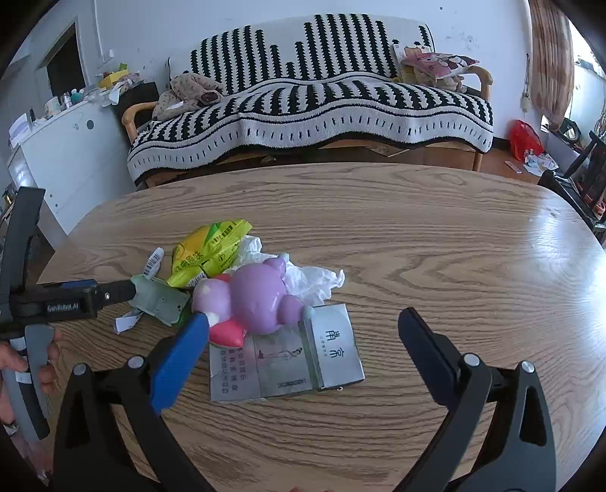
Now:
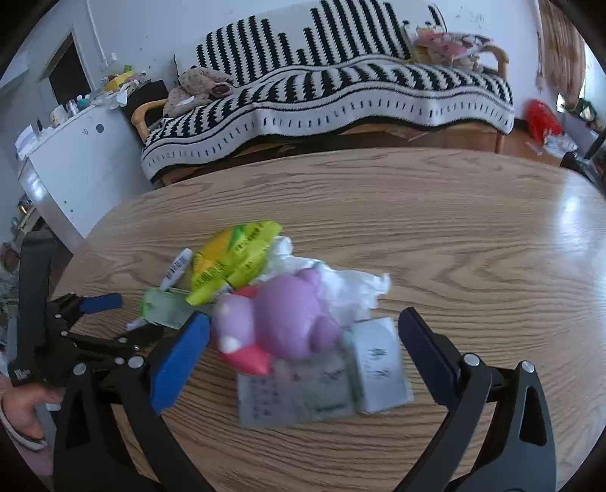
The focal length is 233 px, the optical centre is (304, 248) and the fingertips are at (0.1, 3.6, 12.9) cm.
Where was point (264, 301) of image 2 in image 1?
[239, 284]
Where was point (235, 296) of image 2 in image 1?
[213, 279]
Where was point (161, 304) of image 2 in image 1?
[142, 291]
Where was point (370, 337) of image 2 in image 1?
[326, 320]
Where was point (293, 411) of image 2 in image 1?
[258, 386]
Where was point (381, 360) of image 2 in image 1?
[336, 340]
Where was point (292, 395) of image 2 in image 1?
[257, 371]
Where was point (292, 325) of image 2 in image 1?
[263, 302]
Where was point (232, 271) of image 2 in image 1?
[207, 260]
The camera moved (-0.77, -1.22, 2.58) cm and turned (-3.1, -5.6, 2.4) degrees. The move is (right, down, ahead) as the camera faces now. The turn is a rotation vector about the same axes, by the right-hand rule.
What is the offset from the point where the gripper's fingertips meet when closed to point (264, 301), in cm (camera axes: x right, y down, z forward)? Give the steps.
Match in image 1: (239, 284)
Lens distortion: small
Without the rotation = (239, 284) rotated by (3.1, 5.6, -2.4) degrees = (265, 273)
Disparity in y = 273 - 301 = -28 px
Pixels from centre = 273 - 248 = 25 px
Depth = (focal length * move down - pixels from centre * move ahead) / disparity = (233 * (-1.22) - 25 * 2.58) / (-28) = (-284.26 - 64.5) / (-28) = -348.76 / (-28) = 12.5 cm
Right of the camera = (x - centre x) * depth / focal length = (264 - 304) * 12.5 / 233 = -2.1 cm
Down from the camera = (y - centre y) * depth / focal length = (301 - 248) * 12.5 / 233 = 2.8 cm
From the fingertips = (right, down, depth) - fingertips = (-2.1, 2.8, 12.5) - (0.1, 3.6, 12.9) = (-2.2, -0.8, -0.4) cm
If I closed now, would that point be between the fingertips? maybe
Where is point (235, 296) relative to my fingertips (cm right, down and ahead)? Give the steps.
Match in image 1: (213, 279)
Lens distortion: small
Without the rotation = (213, 279) rotated by (3.1, 5.6, -2.4) degrees = (240, 269)
Disparity in y = 269 - 296 = -27 px
Pixels from centre = 269 - 248 = 21 px
Depth = (focal length * move down - pixels from centre * move ahead) / disparity = (233 * (-1.22) - 21 * 2.58) / (-27) = (-284.26 - 54.18) / (-27) = -338.44 / (-27) = 12.5 cm
Right of the camera: about -3.9 cm
Down from the camera: about 2.7 cm
From the fingertips = (right, down, depth) - fingertips = (-3.9, 2.7, 12.5) - (0.1, 3.6, 12.9) = (-4.0, -0.9, -0.4) cm
If I closed now, would that point be between the fingertips? maybe
